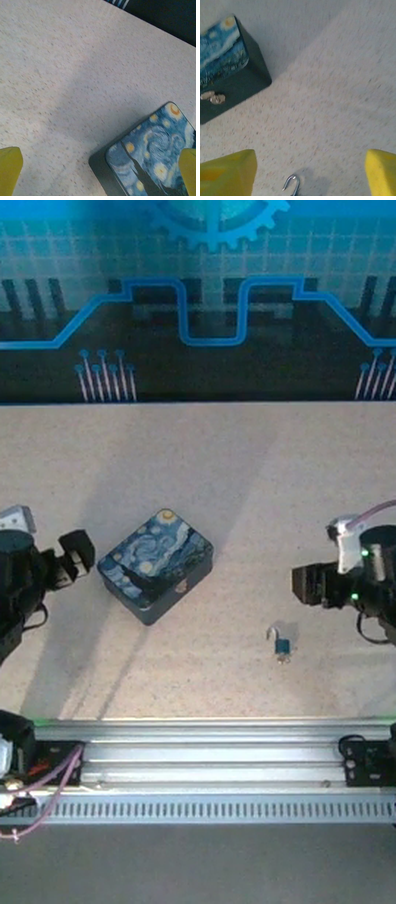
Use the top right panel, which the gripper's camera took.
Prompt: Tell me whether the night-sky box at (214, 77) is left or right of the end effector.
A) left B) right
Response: A

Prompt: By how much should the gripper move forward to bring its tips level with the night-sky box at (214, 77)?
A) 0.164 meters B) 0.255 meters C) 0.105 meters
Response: A

